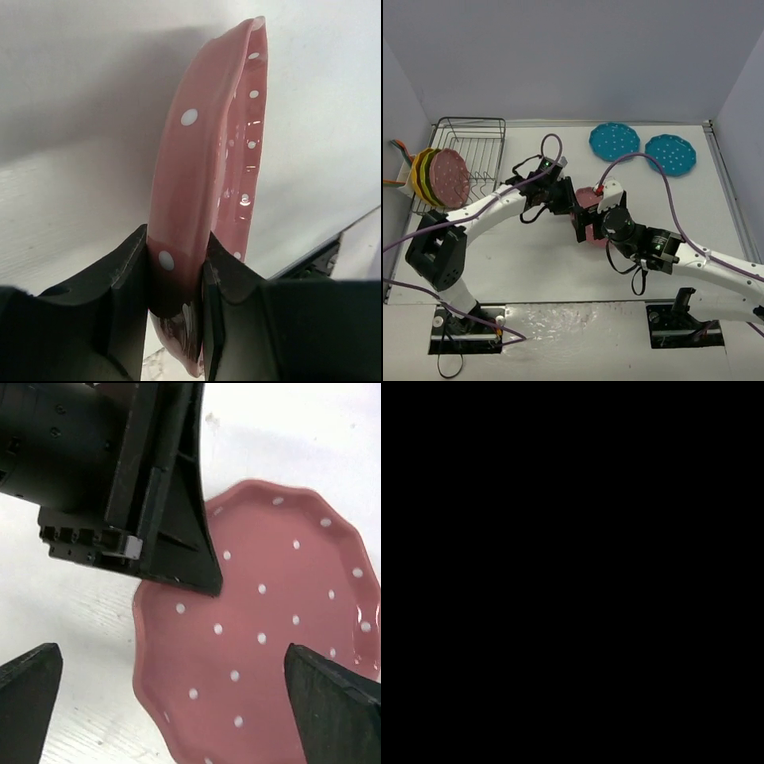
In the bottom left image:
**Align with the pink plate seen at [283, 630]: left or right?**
right

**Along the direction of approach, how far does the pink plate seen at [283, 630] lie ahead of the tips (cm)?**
approx. 7.0 centimetres

